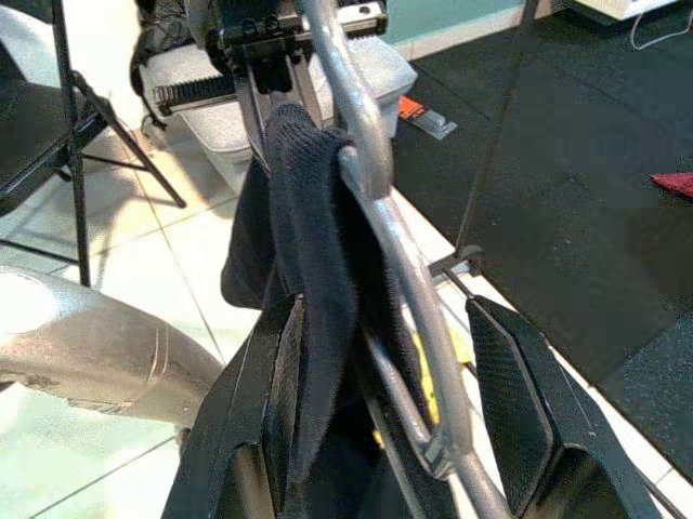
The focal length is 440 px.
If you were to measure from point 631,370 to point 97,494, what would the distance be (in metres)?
1.08

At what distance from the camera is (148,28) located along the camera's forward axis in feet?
3.62

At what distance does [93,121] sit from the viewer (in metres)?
0.97

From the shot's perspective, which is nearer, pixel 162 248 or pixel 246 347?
pixel 246 347

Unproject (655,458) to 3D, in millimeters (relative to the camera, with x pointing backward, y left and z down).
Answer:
(-809, -575, 381)

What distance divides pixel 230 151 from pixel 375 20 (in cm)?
77.4

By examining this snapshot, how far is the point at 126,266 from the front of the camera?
42.49 inches

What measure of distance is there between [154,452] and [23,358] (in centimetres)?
66.7

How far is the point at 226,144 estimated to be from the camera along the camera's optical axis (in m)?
0.89

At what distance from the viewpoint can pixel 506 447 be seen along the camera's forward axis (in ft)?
0.27

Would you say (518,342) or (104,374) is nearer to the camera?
(518,342)

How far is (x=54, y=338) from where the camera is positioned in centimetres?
32.4

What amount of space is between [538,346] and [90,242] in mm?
1255

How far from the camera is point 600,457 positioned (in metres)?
0.06

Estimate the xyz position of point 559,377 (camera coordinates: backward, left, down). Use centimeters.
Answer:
(-7.8, -3.8, 2.2)

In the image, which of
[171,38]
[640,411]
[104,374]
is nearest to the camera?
[104,374]

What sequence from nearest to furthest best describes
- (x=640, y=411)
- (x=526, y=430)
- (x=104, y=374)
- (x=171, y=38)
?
(x=526, y=430) < (x=104, y=374) < (x=640, y=411) < (x=171, y=38)

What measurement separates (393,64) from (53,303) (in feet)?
2.89

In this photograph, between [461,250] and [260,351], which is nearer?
[260,351]

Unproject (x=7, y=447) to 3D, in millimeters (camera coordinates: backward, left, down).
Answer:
(-846, 661, 374)

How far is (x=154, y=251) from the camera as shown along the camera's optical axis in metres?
1.10

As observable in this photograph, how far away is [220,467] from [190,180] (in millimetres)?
1281

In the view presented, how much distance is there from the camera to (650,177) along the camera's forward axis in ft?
3.94
